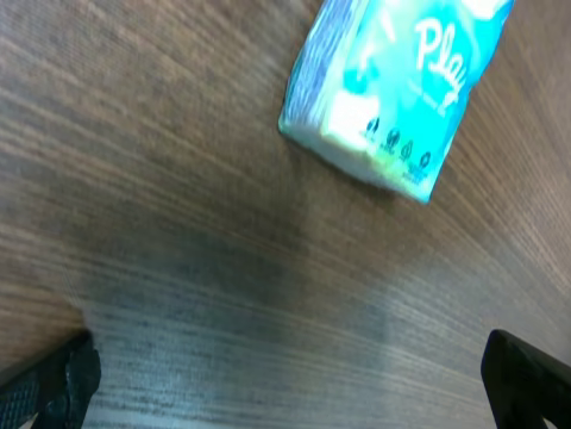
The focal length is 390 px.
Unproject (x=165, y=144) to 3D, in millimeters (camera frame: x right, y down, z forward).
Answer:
(-30, -17, 97)

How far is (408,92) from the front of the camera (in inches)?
3.73

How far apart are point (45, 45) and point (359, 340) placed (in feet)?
0.479

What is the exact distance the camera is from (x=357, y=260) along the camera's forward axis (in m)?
0.148

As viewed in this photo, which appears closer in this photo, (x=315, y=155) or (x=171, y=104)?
(x=171, y=104)

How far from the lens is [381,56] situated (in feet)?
0.293

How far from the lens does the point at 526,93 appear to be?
0.179 m

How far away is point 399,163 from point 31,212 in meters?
0.089

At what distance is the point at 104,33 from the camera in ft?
0.272

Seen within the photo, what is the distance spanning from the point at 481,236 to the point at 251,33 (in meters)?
0.154

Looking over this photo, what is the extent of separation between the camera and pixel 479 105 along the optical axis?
0.162m

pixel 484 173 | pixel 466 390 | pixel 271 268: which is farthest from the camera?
pixel 466 390

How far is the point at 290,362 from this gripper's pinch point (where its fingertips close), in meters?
0.054

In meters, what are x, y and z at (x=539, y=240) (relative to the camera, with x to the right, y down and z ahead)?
(0.156, 0.016, 0.233)

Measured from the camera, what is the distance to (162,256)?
0.344 feet

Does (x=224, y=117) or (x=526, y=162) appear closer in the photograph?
(x=224, y=117)

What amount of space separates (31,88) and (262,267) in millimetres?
76

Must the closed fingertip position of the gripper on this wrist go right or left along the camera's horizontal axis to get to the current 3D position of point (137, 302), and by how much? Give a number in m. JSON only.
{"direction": "left", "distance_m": 0.040}

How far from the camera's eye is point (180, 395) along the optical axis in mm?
121

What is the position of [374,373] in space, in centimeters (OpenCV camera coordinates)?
(4.1, 7.3, 17.6)

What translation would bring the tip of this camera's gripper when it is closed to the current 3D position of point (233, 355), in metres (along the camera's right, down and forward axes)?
(-0.018, 0.013, 0.033)

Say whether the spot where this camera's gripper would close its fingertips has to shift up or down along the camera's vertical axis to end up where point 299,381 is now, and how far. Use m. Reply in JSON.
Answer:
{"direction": "down", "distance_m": 0.031}

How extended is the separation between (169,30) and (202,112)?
0.020 m

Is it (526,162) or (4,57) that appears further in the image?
(526,162)

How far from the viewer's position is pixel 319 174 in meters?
0.126

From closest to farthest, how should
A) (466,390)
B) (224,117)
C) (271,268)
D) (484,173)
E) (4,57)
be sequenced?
(4,57) < (224,117) < (271,268) < (484,173) < (466,390)

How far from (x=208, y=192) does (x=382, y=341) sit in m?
0.112
